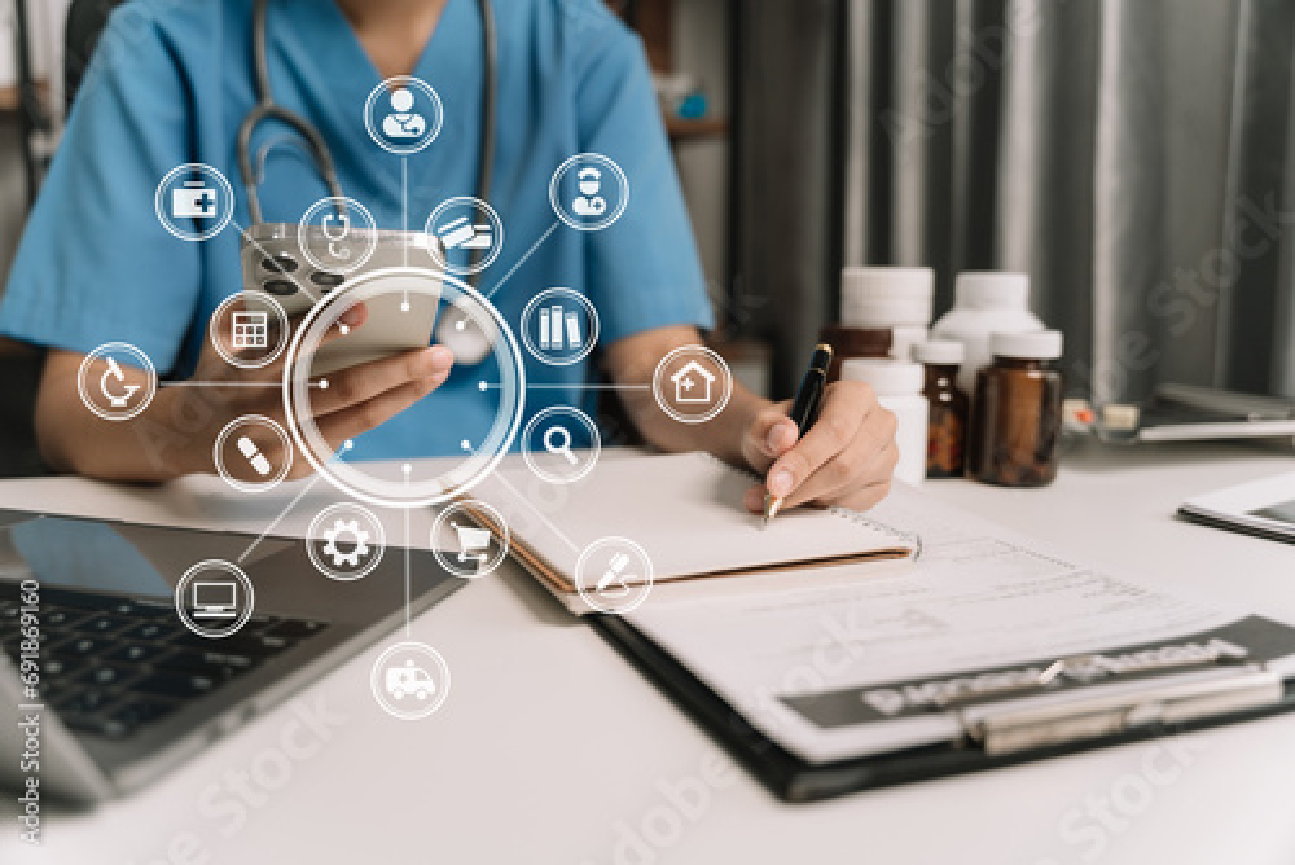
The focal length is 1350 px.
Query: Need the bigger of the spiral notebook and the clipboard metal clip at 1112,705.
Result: In real life, the spiral notebook.
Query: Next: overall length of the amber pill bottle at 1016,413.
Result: My estimate is 0.098 m.
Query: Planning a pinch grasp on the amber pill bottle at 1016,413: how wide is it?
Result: That'd be about 0.058 m.
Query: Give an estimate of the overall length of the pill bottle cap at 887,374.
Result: Somewhere around 0.051 m.
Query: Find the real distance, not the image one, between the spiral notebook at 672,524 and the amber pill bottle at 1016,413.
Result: Approximately 0.302 m.
